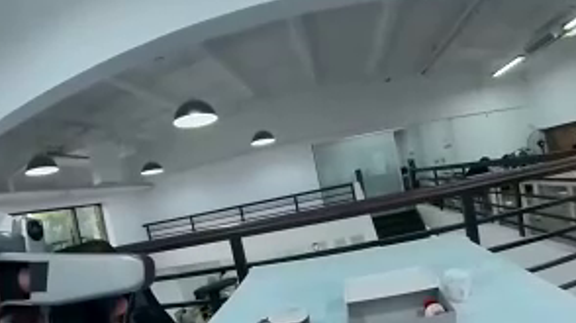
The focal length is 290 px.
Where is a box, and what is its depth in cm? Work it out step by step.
Position in the image: (384, 302)
Endpoints: (346, 317), (447, 299)
Size in pixels = sqrt((447 - 346)^2 + (317 - 299)^2) = 103 px
Real size ≈ 25.6 cm
Depth = focal length * real size / size in pixels = 290 * 25.6 / 103 = 72.1 cm
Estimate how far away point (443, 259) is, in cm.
105.6
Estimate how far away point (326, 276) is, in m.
1.152
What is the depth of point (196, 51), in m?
4.210
